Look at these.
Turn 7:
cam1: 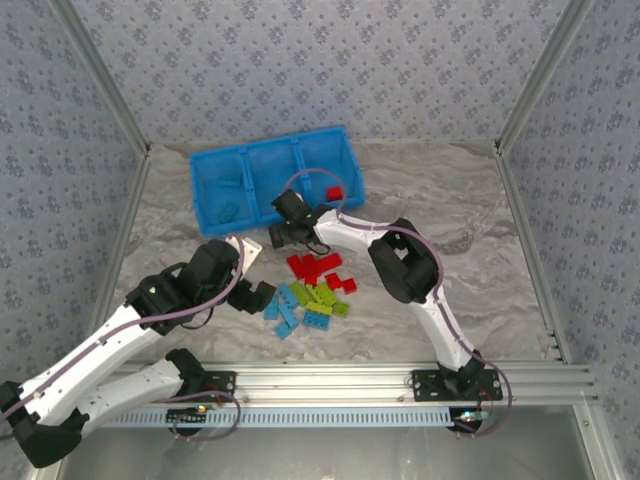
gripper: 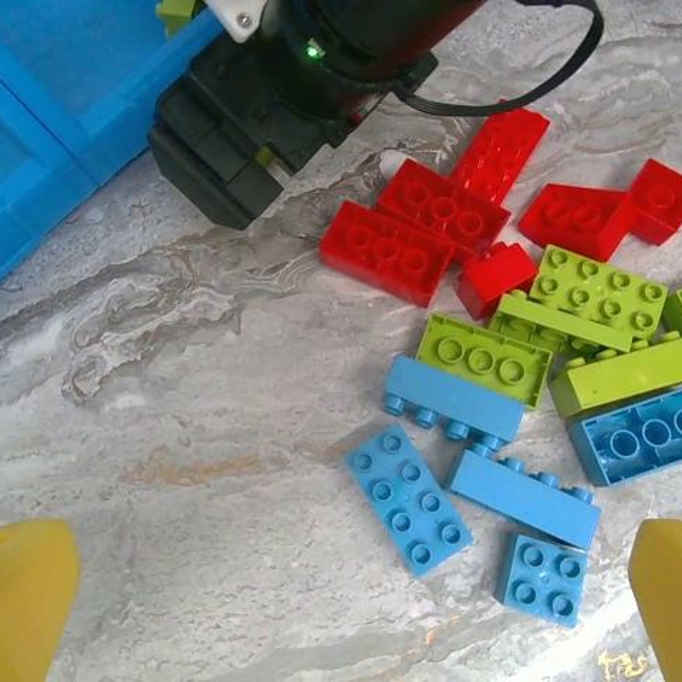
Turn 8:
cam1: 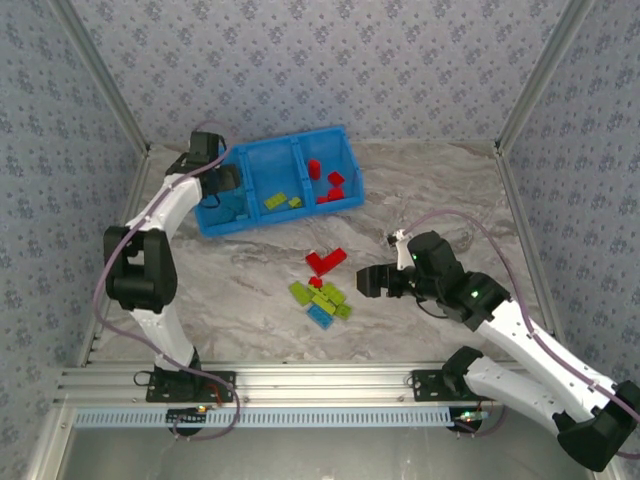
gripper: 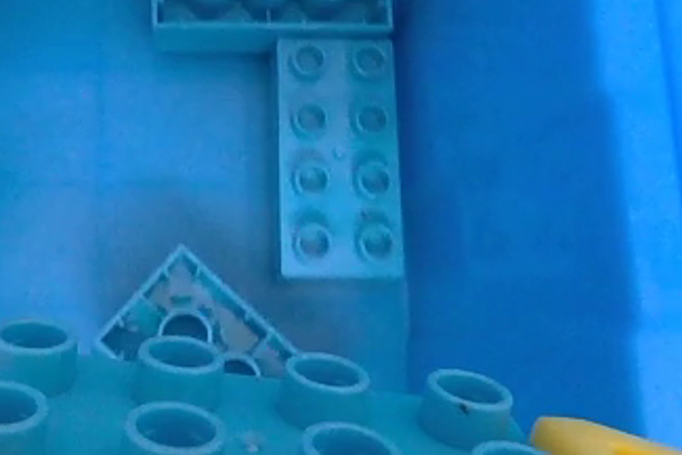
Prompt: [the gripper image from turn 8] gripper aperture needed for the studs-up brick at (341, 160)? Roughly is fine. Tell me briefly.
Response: 3 cm wide.

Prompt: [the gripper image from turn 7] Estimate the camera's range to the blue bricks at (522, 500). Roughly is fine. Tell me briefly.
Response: Roughly 24 cm.

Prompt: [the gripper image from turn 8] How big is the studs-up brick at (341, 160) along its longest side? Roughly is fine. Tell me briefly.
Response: 6 cm or so.

